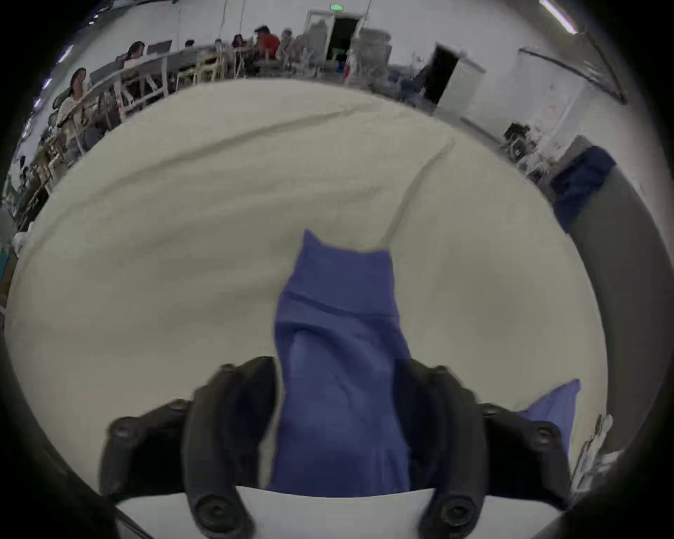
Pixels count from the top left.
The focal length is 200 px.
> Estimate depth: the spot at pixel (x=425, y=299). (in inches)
Roughly 5.9 inches.
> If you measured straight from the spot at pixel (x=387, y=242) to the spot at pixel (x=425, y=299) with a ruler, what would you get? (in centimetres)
About 5.8 centimetres.
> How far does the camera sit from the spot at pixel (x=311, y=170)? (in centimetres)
19.6 centimetres, roughly.
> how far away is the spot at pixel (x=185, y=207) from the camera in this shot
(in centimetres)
It's about 14.6 centimetres away.
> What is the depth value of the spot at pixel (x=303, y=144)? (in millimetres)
Its depth is about 224 millimetres.
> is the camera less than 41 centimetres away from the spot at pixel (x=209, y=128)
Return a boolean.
True
